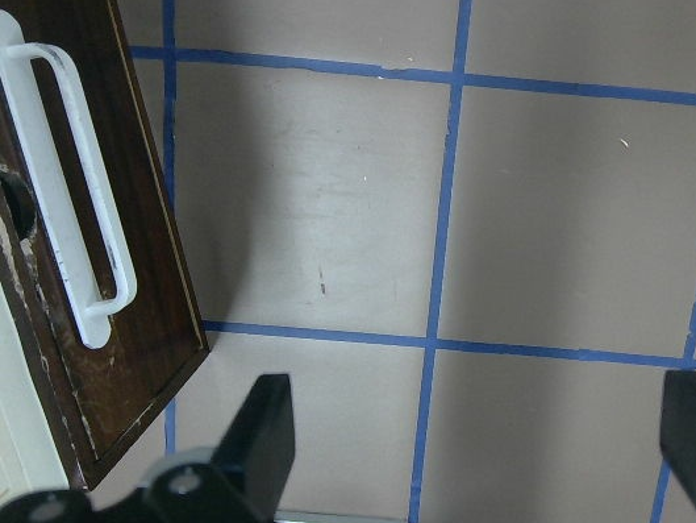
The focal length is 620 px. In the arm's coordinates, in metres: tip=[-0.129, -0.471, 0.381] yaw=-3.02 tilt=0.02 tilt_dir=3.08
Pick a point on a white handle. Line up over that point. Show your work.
White handle: at (92, 311)
Going straight down, the gripper lands at: (445, 189)
Offset right in the image ≈ -0.221 m
Offset up in the image ≈ -0.049 m
Image right, in the arm's axes = (cos(yaw), sin(yaw)) = (cos(-3.02), sin(-3.02)) = (-0.993, -0.121)
Image up, in the arm's axes = (-sin(yaw), cos(yaw)) = (0.121, -0.993)
Move = offset right * image right + offset up * image up = -0.221 * (-0.993, -0.121) + (-0.049) * (0.121, -0.993) = (0.214, 0.075) m
Goal = tip + move = (-0.129, -0.471) + (0.214, 0.075) = (0.085, -0.396) m
Distance to move = sqrt(0.214^2 + 0.075^2) = 0.227 m
Lined up before the move (within 0.02 m)? 0.227 >= 0.02, so no
